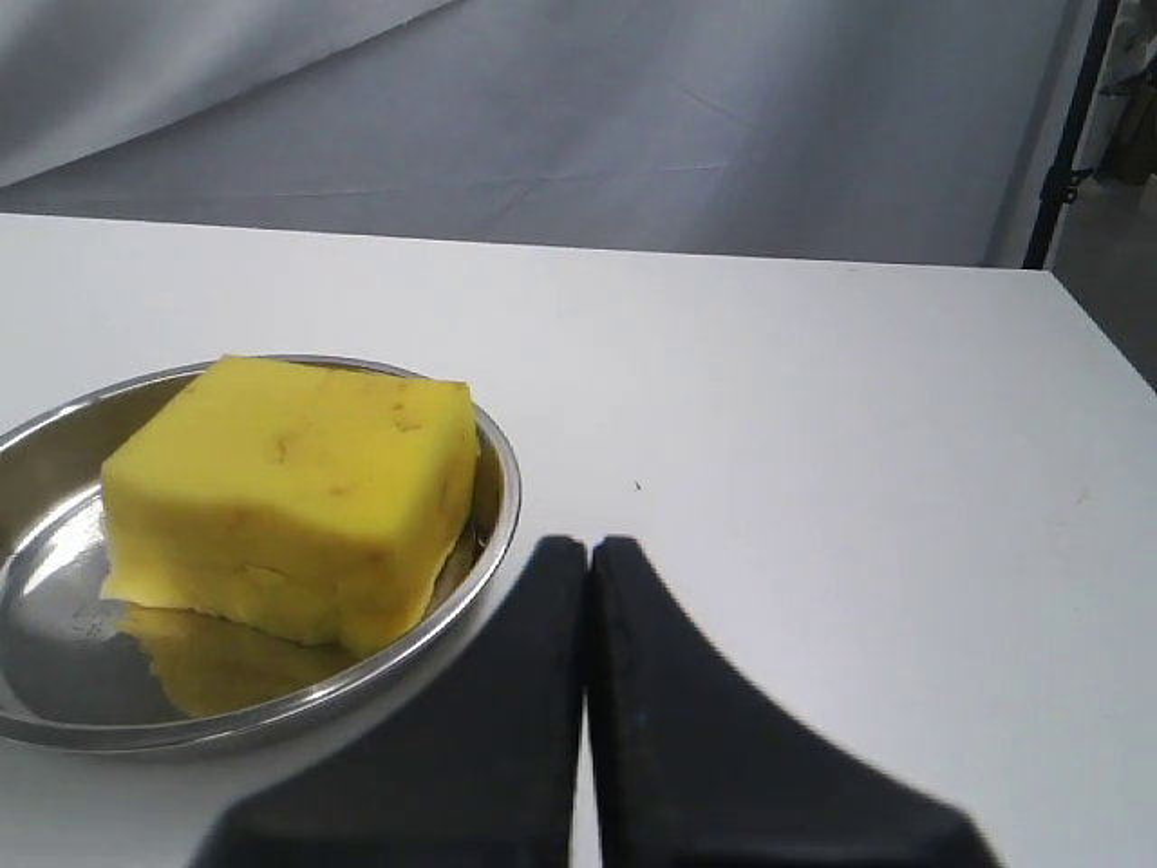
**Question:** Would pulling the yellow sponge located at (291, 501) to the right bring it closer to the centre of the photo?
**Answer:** yes

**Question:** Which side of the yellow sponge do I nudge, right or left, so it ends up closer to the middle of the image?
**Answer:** left

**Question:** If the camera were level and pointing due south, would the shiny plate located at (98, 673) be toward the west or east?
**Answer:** east

